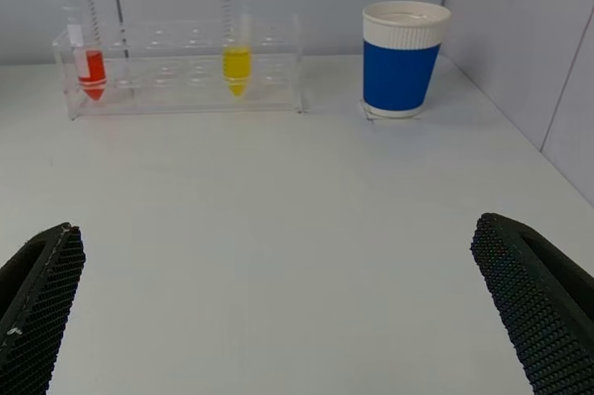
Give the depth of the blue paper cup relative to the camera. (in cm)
44.0 cm
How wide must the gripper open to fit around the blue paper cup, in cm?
6.2 cm
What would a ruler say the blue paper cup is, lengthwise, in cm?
10.8 cm
